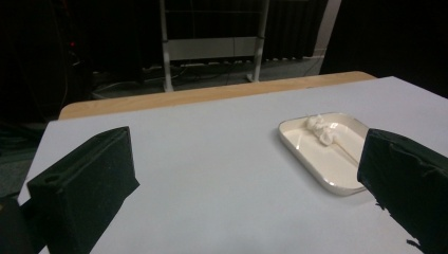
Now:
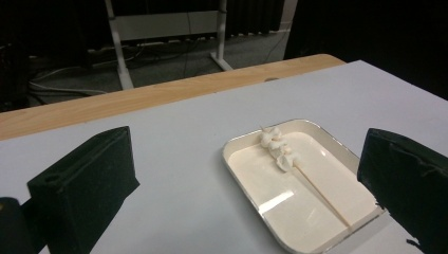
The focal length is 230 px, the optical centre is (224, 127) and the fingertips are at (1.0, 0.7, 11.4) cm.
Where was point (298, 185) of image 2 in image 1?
[337, 156]
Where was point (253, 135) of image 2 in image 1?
[300, 121]
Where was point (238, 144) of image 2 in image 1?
[290, 125]
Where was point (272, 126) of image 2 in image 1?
[315, 115]
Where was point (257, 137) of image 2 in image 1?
[304, 122]
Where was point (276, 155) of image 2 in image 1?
[319, 134]
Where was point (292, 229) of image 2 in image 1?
[334, 174]
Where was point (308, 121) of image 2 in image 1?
[344, 114]
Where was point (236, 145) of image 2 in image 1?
[288, 125]
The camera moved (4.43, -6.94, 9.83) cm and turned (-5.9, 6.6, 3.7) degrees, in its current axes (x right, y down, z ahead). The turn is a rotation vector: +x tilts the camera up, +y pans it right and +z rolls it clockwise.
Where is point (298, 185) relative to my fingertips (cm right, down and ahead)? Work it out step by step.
In image 1: (337, 156)
Lens distortion: small
With the camera's turn undone = (337, 156) rotated by (5.9, -6.6, -3.7) degrees = (306, 125)
Shift in y = 125 - 185 = -60 px
Pixels from centre = 125 - 127 = -2 px
Depth = (focal length · move down - pixels from centre · move ahead) / shift = (230 · (-6.94) - (-2) · 9.83) / (-60) = (-1596.2 - (-19.66)) / (-60) = -1576.54 / (-60) = 26.3 cm
Right of the camera = (x - centre x) · depth / focal length = (298 - 224) · 26.3 / 230 = 8.5 cm
Down from the camera = (y - centre y) · depth / focal length = (185 - 127) · 26.3 / 230 = 6.6 cm
From the fingertips = (right, down, depth) - fingertips = (8.5, 6.6, 26.3) - (1.0, 0.7, 11.4) = (7.5, 5.9, 14.9) cm
Between the fingers? no
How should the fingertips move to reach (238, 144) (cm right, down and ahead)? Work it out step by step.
In image 1: (290, 125)
Lens distortion: small
With the camera's turn undone = (290, 125) rotated by (5.9, -6.6, -3.7) degrees = (261, 98)
Shift in y = 98 - 144 = -46 px
Pixels from centre = 98 - 127 = -29 px
Depth = (focal length · move down - pixels from centre · move ahead) / shift = (230 · (-6.94) - (-29) · 9.83) / (-46) = (-1596.2 - (-285.07)) / (-46) = -1311.13 / (-46) = 28.5 cm
Right of the camera = (x - centre x) · depth / focal length = (238 - 224) · 28.5 / 230 = 1.7 cm
Down from the camera = (y - centre y) · depth / focal length = (144 - 127) · 28.5 / 230 = 2.1 cm
From the fingertips = (right, down, depth) - fingertips = (1.7, 2.1, 28.5) - (1.0, 0.7, 11.4) = (0.7, 1.4, 17.1) cm
Between the fingers? no
